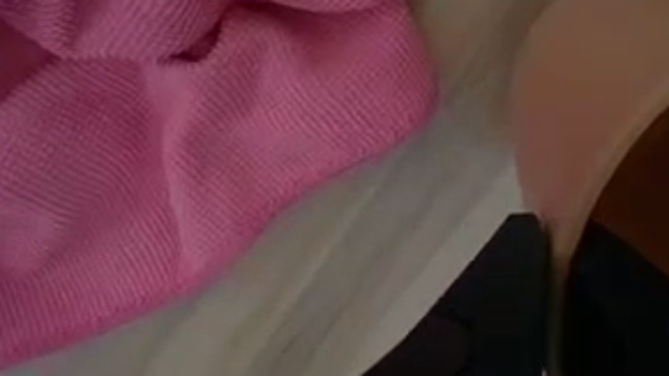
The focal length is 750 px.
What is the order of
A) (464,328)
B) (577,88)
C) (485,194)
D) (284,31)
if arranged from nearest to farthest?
(464,328) → (577,88) → (284,31) → (485,194)

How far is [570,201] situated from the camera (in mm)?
88

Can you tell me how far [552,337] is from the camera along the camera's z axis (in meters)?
0.093

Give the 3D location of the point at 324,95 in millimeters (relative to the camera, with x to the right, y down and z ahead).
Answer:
(-2, -24, 197)

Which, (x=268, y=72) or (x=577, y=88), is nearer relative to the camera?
(x=577, y=88)

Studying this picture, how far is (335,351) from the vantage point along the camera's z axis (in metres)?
0.242

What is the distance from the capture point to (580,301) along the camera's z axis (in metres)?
0.085

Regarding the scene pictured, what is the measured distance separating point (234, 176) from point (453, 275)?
7.3 cm

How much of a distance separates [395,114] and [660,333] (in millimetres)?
139

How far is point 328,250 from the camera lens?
0.759 feet

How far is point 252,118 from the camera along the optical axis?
0.199 meters

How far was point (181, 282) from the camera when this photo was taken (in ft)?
0.747

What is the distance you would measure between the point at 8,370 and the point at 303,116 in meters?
0.125

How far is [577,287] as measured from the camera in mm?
86

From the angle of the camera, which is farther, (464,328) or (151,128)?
(151,128)

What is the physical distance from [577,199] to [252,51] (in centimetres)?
12.1

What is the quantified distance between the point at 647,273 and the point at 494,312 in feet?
0.067

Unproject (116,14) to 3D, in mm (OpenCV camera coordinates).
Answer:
(-49, -40, 183)

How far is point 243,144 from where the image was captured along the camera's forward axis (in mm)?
203

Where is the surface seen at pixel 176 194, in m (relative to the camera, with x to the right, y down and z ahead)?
(-0.040, 0.001, 0.211)

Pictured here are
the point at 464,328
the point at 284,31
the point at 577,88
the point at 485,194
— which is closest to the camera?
the point at 464,328

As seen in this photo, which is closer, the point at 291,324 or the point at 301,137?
the point at 301,137

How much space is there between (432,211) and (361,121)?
0.042 metres
